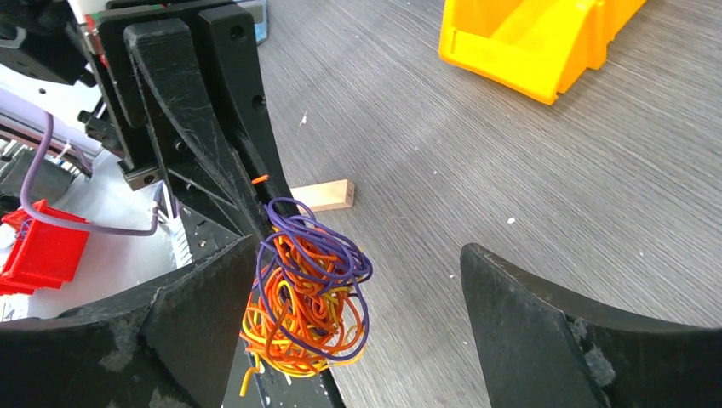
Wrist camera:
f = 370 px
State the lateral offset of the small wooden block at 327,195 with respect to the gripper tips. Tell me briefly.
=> For the small wooden block at 327,195: 3.3 centimetres to the left.
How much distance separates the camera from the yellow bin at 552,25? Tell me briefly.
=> Looks like 32.6 centimetres.
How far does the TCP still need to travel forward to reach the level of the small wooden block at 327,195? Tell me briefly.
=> Something like 15.7 centimetres.
